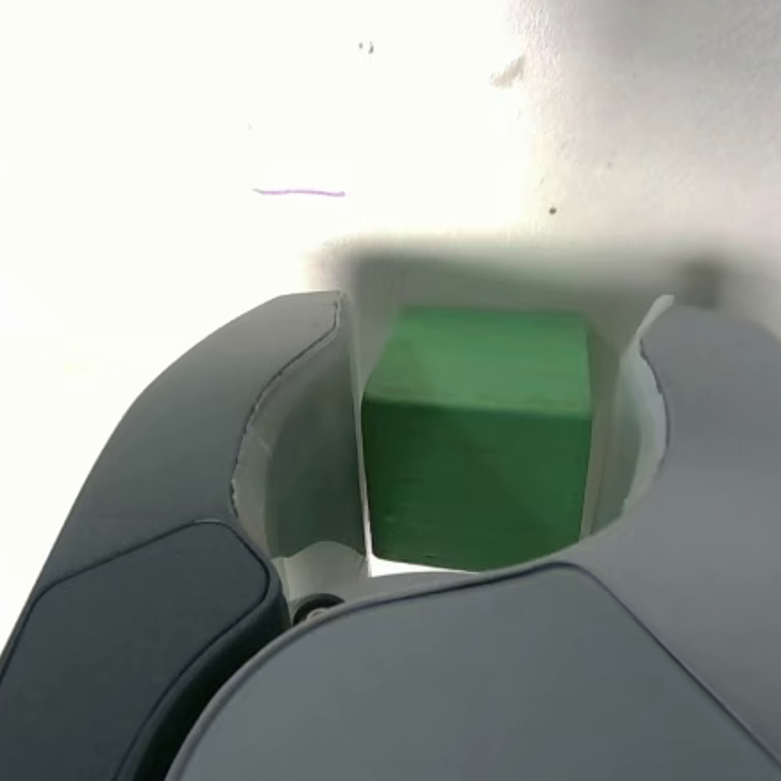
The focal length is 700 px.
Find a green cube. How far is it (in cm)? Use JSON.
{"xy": [481, 435], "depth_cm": 12.4}
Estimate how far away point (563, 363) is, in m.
0.132
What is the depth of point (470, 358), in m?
0.135
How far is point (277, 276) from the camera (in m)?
0.163
